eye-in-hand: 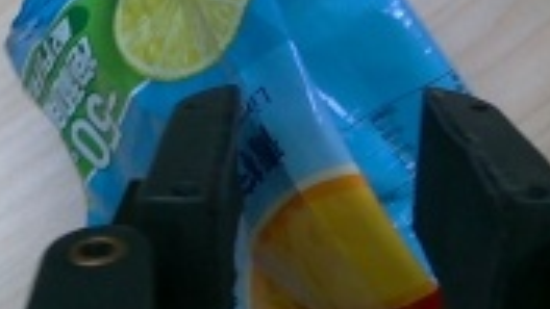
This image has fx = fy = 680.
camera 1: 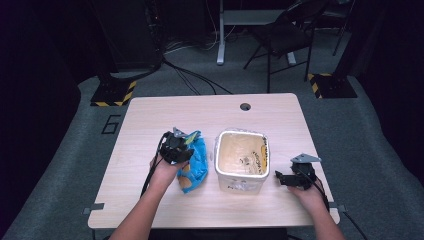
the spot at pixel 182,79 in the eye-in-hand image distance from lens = 0.118 m
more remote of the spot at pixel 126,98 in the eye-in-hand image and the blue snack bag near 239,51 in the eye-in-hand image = the spot at pixel 126,98 in the eye-in-hand image
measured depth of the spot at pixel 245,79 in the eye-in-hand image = 0.106 m
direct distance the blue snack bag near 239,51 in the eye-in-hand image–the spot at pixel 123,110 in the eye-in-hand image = 0.034 m
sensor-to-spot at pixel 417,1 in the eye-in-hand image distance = 0.217 m
